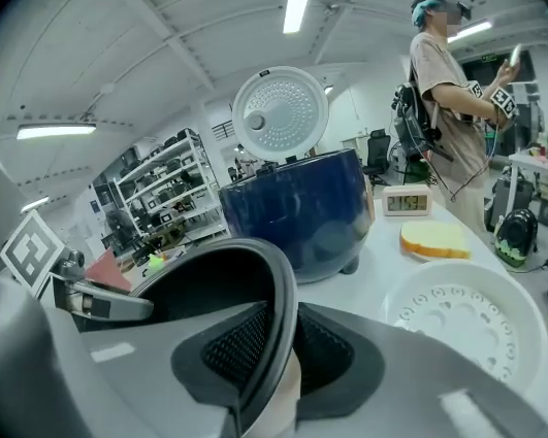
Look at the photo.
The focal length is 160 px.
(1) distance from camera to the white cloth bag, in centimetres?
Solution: Not in this picture
(2) quick check: the spot at (x=385, y=225) or the spot at (x=195, y=197) closer to cam?
Solution: spot at (x=385, y=225)
(3) Where in the image do you see the small clock, and how far from the camera (in centimetres)?
Solution: (x=407, y=201), 33.8 centimetres
